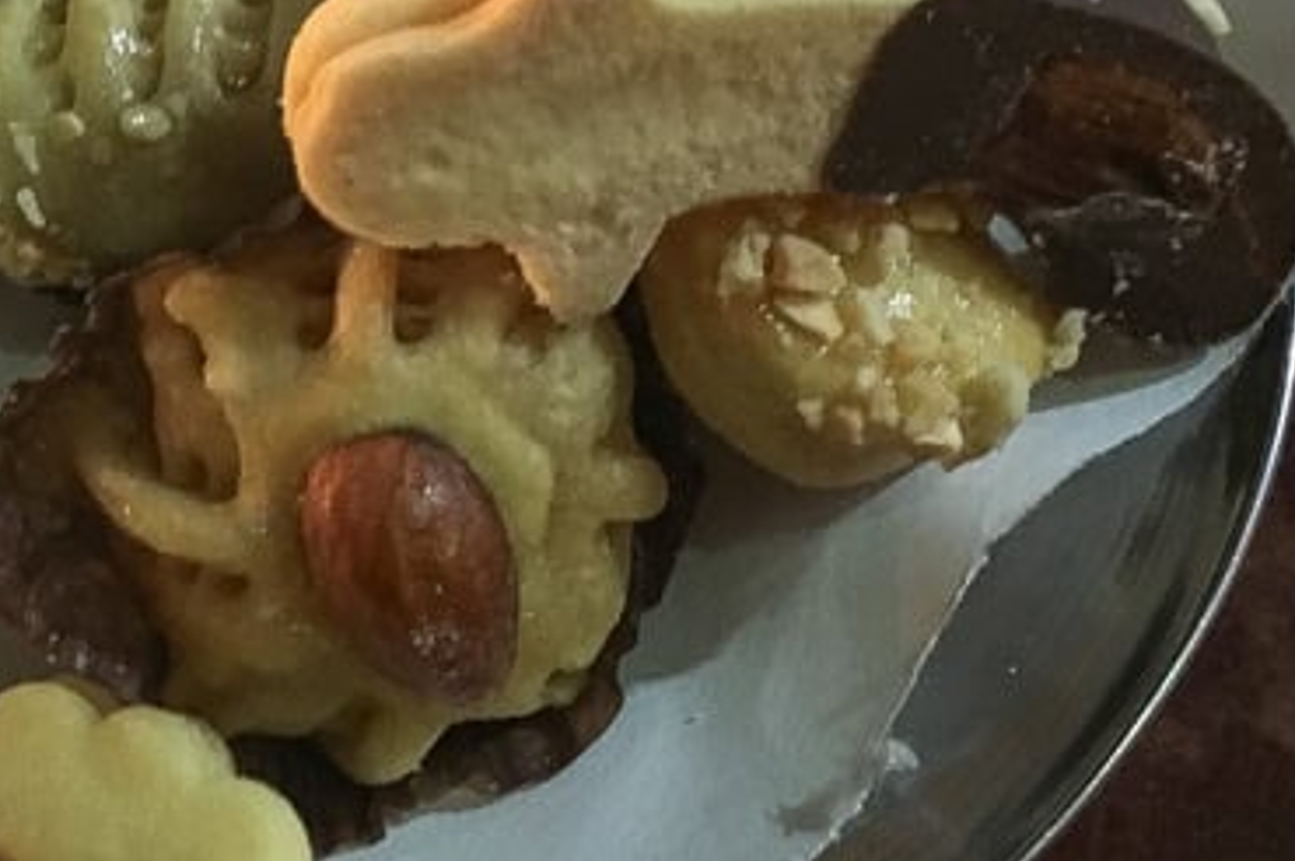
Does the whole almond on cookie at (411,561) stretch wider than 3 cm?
no
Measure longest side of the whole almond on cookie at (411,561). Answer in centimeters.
2.1
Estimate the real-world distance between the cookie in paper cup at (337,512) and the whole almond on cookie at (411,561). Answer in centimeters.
0.7
